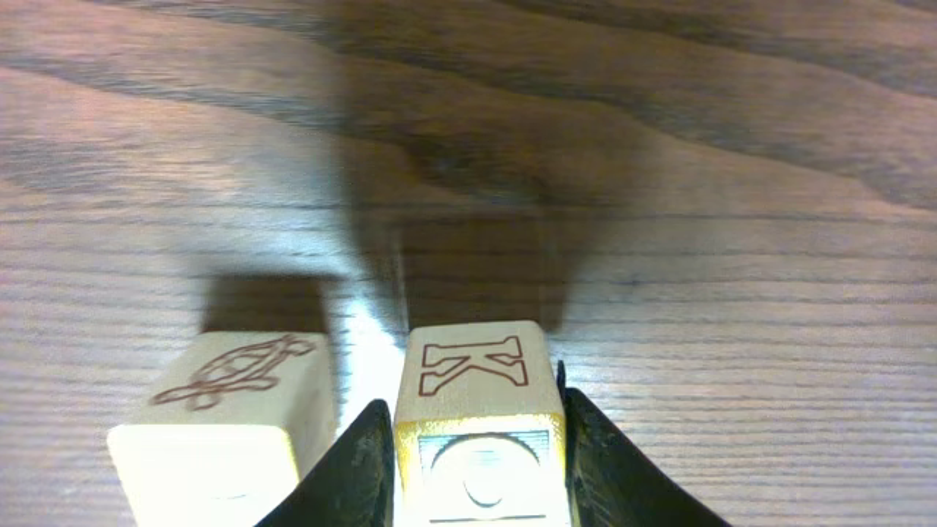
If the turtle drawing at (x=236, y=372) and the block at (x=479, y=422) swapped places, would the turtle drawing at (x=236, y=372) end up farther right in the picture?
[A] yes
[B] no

A

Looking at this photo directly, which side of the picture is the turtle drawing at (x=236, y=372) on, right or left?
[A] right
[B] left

B

